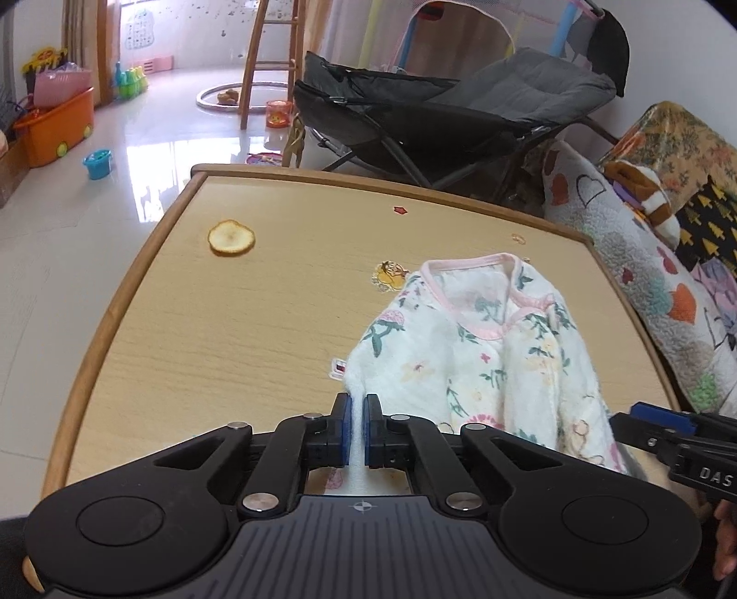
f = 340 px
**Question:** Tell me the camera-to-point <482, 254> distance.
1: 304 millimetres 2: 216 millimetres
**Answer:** 1

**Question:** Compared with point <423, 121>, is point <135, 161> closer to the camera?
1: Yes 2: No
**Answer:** 2

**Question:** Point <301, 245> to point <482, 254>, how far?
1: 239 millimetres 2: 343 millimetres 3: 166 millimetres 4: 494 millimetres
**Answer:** 3

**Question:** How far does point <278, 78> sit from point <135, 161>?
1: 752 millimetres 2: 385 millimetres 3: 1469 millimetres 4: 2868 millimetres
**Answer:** 3

